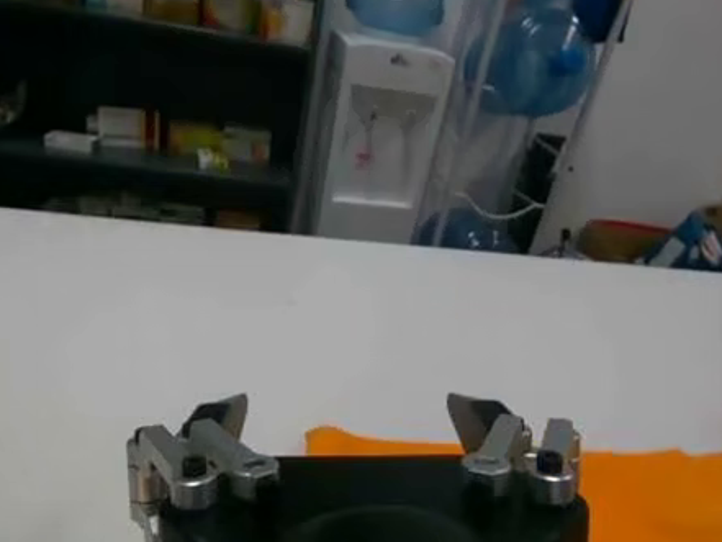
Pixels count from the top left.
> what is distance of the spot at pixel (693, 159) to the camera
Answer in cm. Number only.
211.9
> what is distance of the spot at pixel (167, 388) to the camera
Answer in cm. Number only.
31.6
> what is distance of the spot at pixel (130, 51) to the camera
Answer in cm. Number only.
158.9
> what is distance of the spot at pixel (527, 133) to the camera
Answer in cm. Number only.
193.0
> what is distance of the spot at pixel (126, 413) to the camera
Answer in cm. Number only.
29.2
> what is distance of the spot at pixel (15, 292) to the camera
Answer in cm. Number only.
36.6
